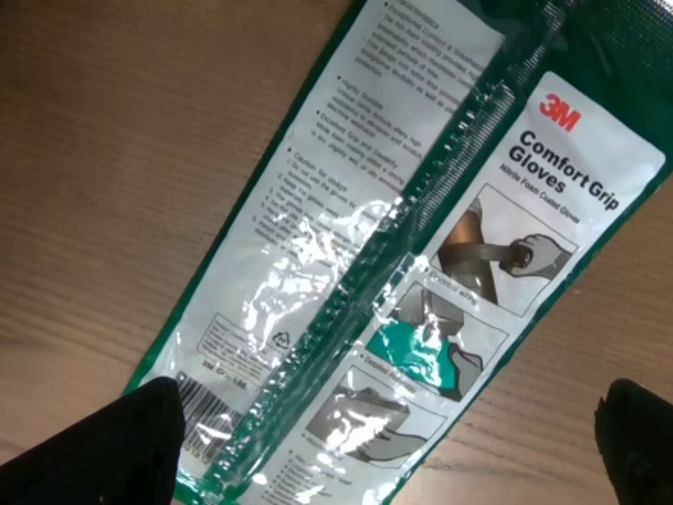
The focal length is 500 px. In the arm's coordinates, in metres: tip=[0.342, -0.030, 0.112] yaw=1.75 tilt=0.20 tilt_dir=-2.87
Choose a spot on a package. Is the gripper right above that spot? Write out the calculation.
Package: at (524, 80)
Spot straight below the gripper: (390, 250)
Error right in the image ≈ 0.047 m
Error up in the image ≈ 0.065 m
Image right, in the arm's axes = (cos(yaw), sin(yaw)) = (cos(1.75), sin(1.75)) = (-0.178, 0.984)
Image up, in the arm's axes = (-sin(yaw), cos(yaw)) = (-0.984, -0.178)
Move = error right × image right + error up × image up = 0.047 × (-0.178, 0.984) + 0.065 × (-0.984, -0.178) = (-0.072, 0.035) m
Target = tip + move = (0.342, -0.030) + (-0.072, 0.035) = (0.270, 0.005) m
Length of the move = √((-0.072)² + 0.035²) = 0.080 m
Lined up (within 0.02 m)? 0.080 ≥ 0.02, so no
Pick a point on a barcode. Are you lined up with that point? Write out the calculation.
Barcode: at (211, 418)
Spot straight below the gripper: (390, 250)
Error right in the image ≈ -0.081 m
Error up in the image ≈ -0.083 m
Image right, in the arm's axes = (cos(yaw), sin(yaw)) = (cos(1.75), sin(1.75)) = (-0.178, 0.984)
Image up, in the arm's axes = (-sin(yaw), cos(yaw)) = (-0.984, -0.178)
Move = error right × image right + error up × image up = -0.081 × (-0.178, 0.984) + (-0.083) × (-0.984, -0.178) = (0.096, -0.065) m
Target = tip + move = (0.342, -0.030) + (0.096, -0.065) = (0.438, -0.095) m
Length of the move = √(0.096² + (-0.065)²) = 0.116 m
Lined up (within 0.02 m)? 0.116 ≥ 0.02, so no
